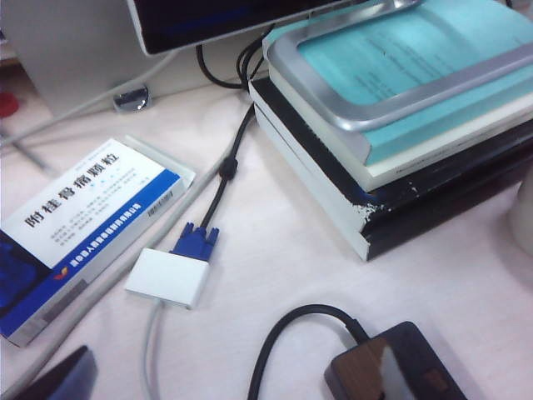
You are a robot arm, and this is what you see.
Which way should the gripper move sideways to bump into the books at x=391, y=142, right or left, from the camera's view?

Right

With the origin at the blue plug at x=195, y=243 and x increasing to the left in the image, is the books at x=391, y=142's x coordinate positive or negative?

Negative

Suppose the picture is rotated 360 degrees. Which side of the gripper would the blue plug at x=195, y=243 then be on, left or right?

Left

